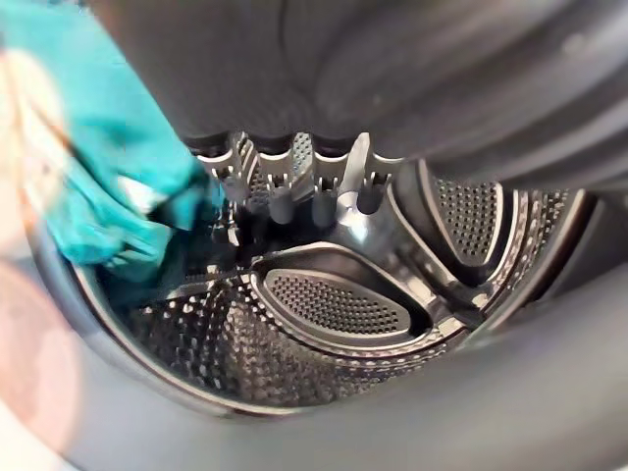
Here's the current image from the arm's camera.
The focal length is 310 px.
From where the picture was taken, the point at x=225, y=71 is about 4.9 cm away.
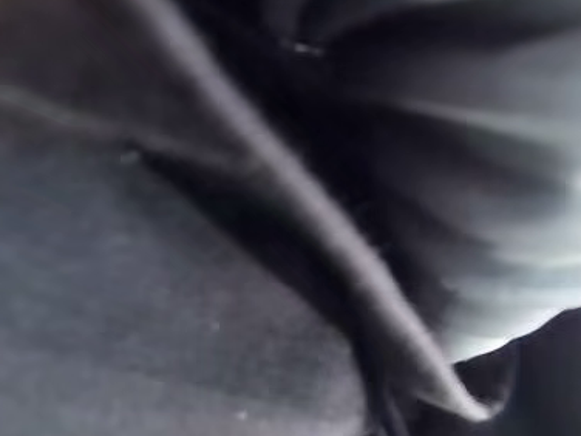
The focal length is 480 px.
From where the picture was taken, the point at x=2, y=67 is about 6.2 cm away.
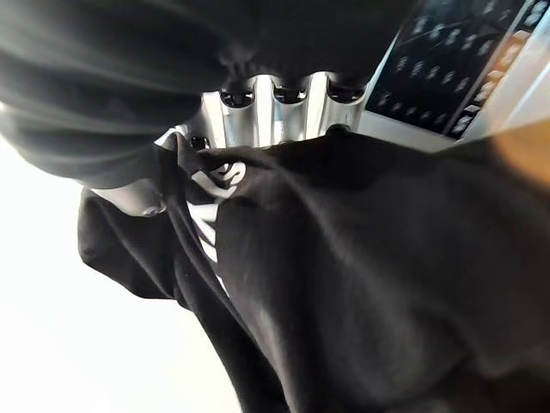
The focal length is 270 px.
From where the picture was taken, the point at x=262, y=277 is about 8.4 cm away.
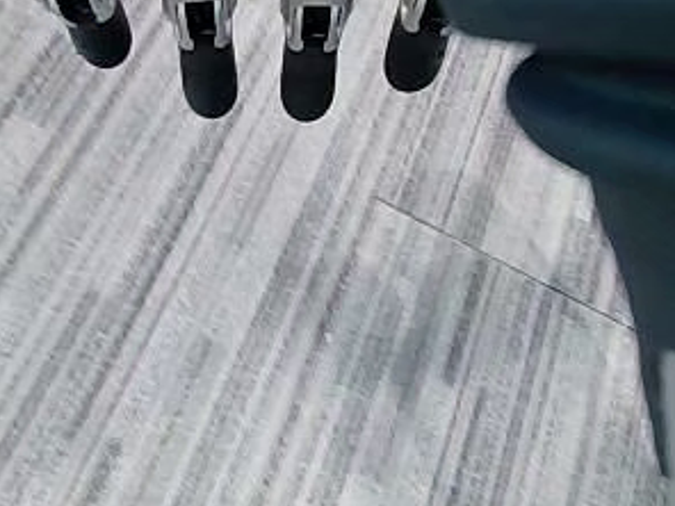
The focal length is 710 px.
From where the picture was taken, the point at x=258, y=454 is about 50.6 cm away.
